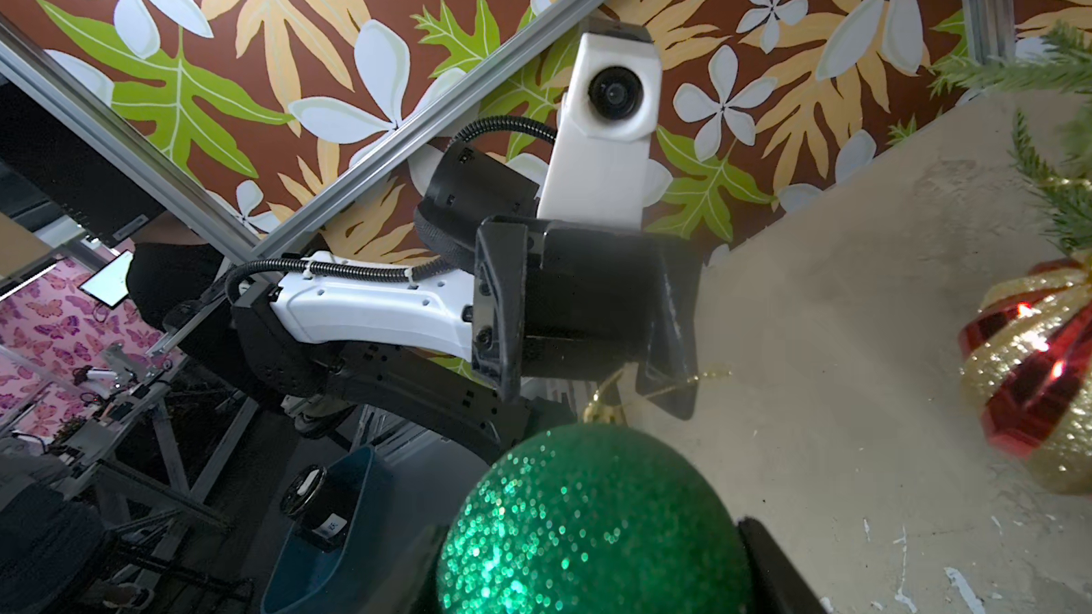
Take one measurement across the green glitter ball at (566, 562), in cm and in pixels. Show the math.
Actual size ≈ 5.0 cm
Opposite edges: (439, 562), (747, 562)
Apparent size = 747 - 439 = 308 px
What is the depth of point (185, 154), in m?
0.58
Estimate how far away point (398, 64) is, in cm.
57.1
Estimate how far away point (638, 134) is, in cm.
19.3
